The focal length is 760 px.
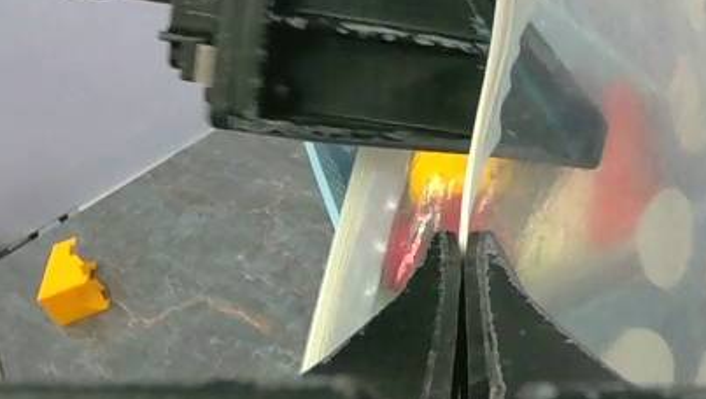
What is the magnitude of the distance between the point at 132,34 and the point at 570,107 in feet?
2.202

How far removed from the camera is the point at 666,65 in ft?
0.642

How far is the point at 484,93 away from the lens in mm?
152

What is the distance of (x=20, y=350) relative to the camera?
614 mm

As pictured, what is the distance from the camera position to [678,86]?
0.198m

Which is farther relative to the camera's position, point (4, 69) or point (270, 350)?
point (4, 69)

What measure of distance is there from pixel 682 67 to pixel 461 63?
77 millimetres

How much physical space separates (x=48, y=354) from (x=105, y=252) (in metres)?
0.104

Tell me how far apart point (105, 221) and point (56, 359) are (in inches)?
6.20

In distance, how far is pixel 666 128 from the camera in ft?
0.635

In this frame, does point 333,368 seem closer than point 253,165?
Yes

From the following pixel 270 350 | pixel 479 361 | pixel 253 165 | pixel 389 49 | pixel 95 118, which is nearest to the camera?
pixel 479 361

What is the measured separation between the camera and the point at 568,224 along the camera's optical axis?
0.557ft

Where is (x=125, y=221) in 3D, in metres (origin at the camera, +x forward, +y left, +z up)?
(0.701, 0.194, -0.018)

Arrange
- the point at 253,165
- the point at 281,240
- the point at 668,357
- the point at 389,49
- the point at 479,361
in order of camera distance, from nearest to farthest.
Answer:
the point at 479,361, the point at 389,49, the point at 668,357, the point at 281,240, the point at 253,165

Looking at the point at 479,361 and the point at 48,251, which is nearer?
the point at 479,361

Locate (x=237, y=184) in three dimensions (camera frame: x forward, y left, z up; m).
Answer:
(0.677, 0.096, 0.014)

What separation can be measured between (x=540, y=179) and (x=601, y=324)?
0.040 m

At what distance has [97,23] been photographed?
2.474 feet

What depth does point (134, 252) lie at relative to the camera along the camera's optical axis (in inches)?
25.85

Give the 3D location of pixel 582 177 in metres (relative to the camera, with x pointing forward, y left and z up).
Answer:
(0.173, -0.054, 0.005)

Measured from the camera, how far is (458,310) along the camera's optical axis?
104 millimetres

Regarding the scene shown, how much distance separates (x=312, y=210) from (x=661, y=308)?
1.435 feet
